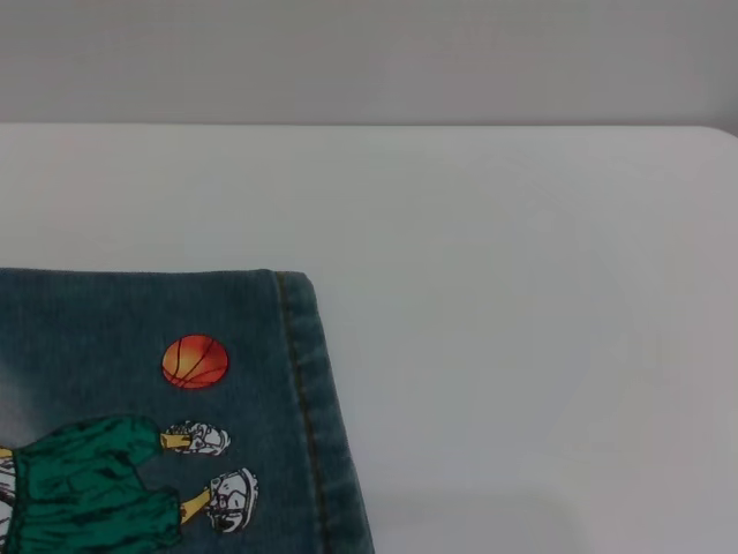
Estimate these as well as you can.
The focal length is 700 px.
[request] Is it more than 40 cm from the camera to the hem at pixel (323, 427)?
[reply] nope
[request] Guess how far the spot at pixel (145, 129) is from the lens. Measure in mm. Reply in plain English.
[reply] The spot at pixel (145, 129) has a depth from the camera of 411 mm.
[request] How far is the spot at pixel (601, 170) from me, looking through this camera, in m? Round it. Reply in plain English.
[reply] The spot at pixel (601, 170) lies at roughly 0.44 m from the camera.
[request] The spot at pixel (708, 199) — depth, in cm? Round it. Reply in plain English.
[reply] The spot at pixel (708, 199) has a depth from the camera of 44 cm.
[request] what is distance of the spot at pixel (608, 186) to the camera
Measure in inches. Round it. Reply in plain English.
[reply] From the lens, the spot at pixel (608, 186) is about 17 in away.
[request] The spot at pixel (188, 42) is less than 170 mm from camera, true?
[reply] nope
